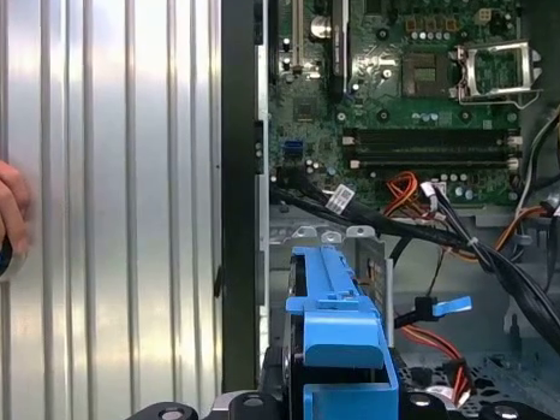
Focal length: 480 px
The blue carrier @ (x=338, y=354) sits 11.0 cm from the camera.
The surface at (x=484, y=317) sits 44.7 cm from the camera.
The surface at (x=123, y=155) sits 45.0 cm from the camera.
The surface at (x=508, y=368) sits 43.4 cm from the camera.
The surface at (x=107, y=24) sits 44.7 cm from the camera.
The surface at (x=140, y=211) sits 45.2 cm from the camera.
